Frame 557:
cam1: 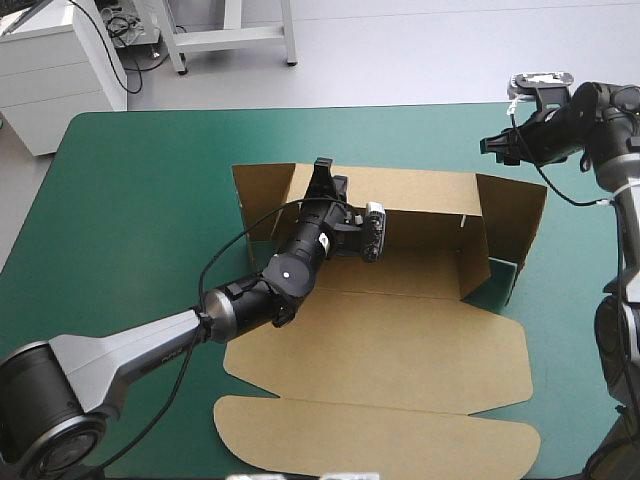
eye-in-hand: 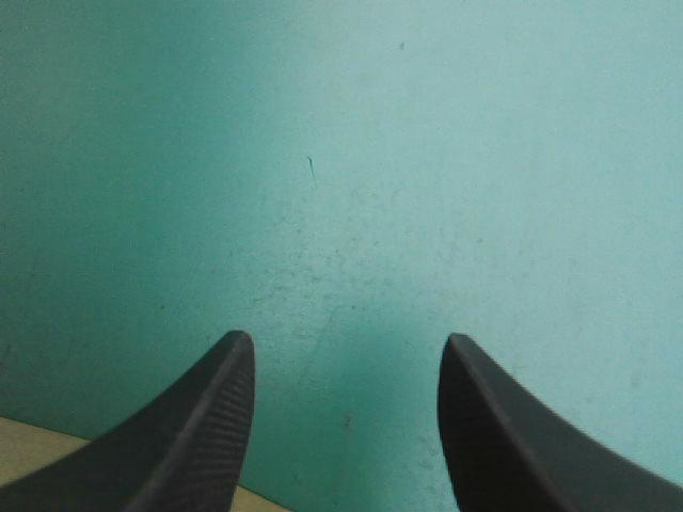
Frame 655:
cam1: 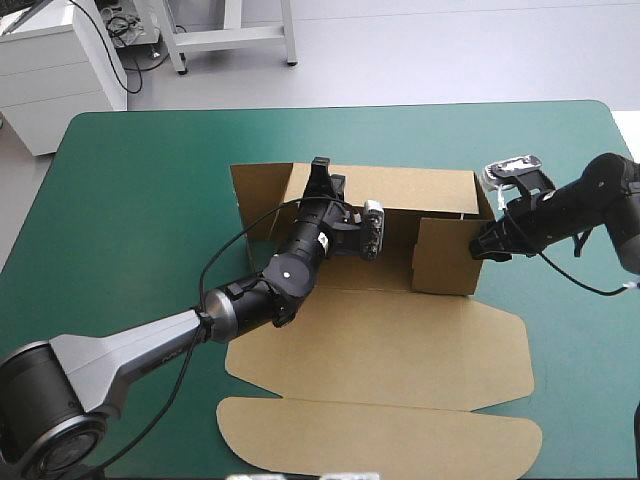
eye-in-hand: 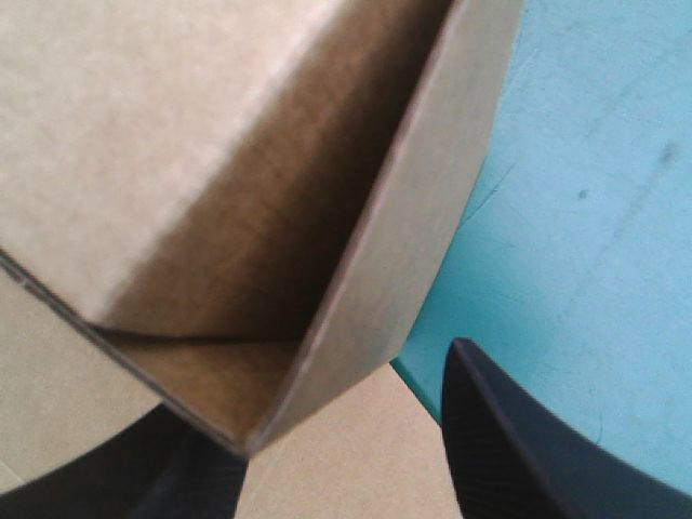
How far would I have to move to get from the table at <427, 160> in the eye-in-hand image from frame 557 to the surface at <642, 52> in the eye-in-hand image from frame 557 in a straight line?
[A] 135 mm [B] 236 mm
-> [A]
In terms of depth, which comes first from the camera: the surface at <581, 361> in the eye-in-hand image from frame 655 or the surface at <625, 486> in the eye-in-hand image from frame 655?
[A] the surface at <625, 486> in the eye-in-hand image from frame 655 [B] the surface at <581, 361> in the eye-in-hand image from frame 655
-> [A]
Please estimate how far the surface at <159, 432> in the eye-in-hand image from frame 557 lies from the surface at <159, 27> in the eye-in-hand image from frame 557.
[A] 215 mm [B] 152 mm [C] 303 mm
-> [C]
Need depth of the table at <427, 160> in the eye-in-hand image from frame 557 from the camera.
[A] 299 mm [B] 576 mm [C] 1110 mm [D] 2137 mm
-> [A]
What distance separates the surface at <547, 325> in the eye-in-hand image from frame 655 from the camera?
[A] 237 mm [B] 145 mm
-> [A]
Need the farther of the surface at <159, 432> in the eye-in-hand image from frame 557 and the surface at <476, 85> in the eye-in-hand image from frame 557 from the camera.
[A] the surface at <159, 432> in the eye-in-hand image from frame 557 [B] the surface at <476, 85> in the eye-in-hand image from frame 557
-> [B]
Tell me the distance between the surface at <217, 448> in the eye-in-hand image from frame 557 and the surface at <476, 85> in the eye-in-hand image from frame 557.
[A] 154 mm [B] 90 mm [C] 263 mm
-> [C]
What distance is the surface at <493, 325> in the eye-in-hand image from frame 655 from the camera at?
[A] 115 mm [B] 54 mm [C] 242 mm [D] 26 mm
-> [C]
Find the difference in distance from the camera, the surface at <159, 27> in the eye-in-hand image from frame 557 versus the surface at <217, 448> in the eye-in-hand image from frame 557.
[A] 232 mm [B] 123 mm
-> [A]
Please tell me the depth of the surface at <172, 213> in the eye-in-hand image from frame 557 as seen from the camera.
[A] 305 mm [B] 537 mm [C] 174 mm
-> [A]
